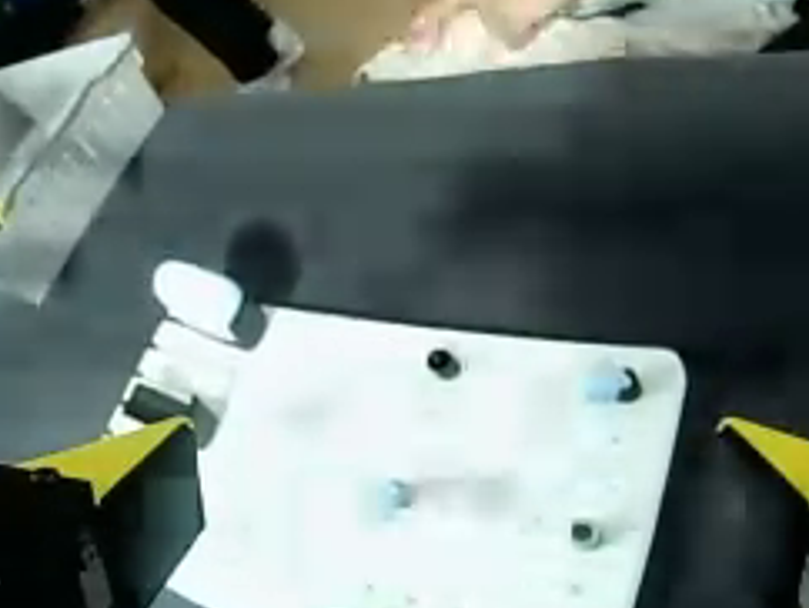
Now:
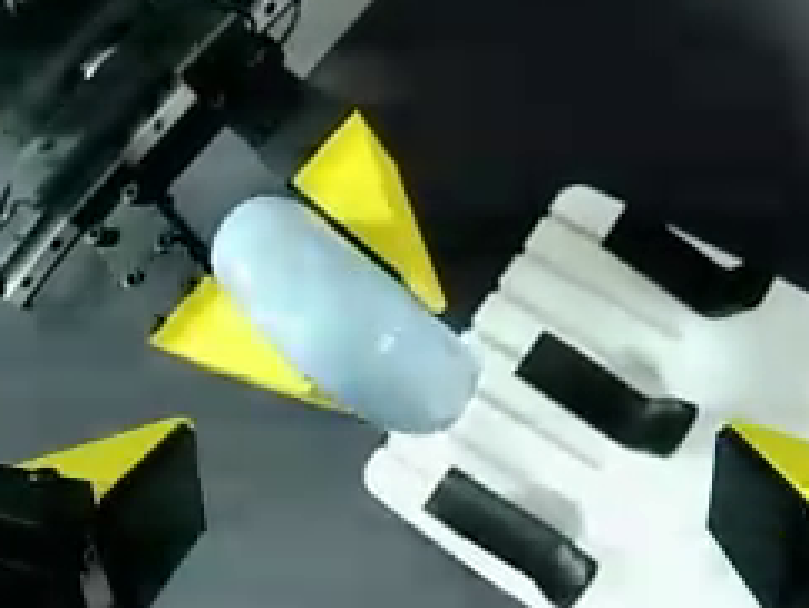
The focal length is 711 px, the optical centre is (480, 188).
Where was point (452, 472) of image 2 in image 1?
hidden
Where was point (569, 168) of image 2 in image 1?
hidden
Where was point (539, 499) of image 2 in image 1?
hidden
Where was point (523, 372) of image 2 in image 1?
[128, 410]
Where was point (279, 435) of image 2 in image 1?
hidden
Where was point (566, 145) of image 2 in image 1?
hidden
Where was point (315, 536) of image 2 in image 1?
hidden
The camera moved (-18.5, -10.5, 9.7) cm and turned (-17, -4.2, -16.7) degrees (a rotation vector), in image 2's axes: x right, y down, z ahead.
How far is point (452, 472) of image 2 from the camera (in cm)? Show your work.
Same point in image 1: hidden, so can't triangulate
Depth by eye: about 24.0 cm
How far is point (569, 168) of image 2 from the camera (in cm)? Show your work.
Same point in image 1: hidden, so can't triangulate
Depth by eye: about 32.6 cm
